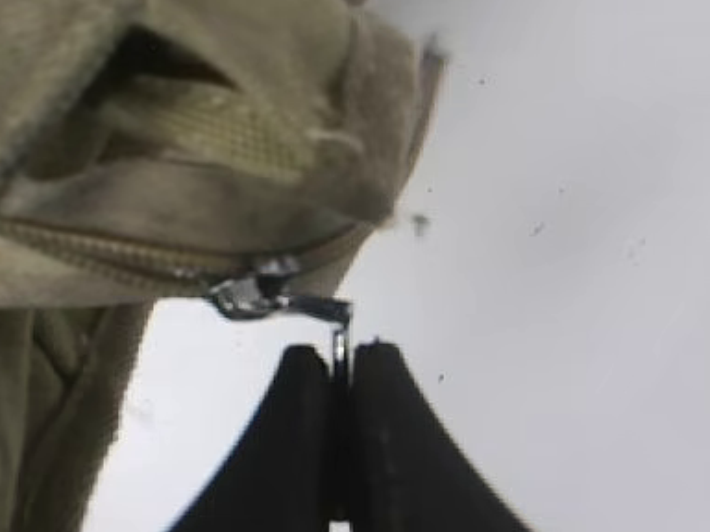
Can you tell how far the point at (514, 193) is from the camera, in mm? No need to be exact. Around 307 mm.
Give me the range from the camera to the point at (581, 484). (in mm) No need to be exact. That's 332 mm.
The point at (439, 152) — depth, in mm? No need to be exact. Estimated at 304 mm.
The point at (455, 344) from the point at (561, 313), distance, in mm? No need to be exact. It comes to 38 mm.
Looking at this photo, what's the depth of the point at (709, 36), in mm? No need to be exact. Roughly 297 mm from the viewpoint.
